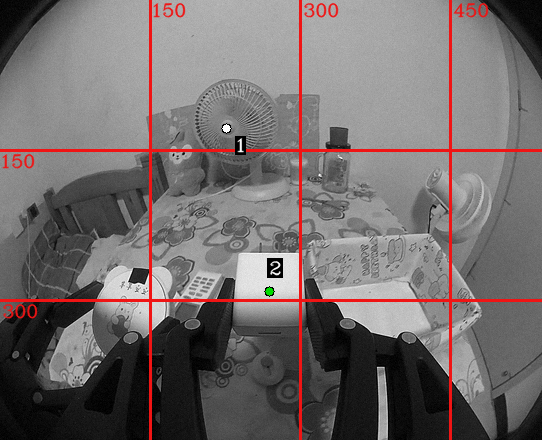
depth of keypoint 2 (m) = 0.11
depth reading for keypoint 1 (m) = 0.41
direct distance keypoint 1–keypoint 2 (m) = 0.41
